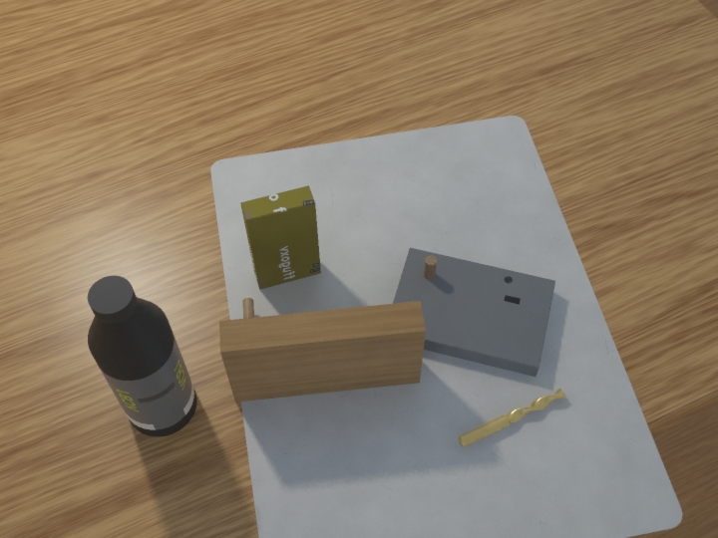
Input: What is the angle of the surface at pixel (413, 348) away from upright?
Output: 0 deg
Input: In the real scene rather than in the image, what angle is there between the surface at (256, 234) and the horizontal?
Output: 90 deg
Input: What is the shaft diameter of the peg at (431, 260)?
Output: 1.0 cm
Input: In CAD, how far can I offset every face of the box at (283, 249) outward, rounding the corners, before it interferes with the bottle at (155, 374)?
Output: 10.5 cm
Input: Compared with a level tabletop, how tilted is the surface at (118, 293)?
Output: 0 deg
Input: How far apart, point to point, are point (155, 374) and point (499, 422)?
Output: 27.5 cm
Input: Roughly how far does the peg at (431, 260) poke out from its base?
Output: 2.4 cm
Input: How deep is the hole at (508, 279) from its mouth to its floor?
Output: 0.5 cm
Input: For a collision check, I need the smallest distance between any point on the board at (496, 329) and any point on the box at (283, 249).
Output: 7.3 cm
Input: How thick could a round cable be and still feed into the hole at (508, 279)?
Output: 0.8 cm
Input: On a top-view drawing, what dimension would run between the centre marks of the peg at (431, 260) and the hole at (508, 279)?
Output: 7.0 cm
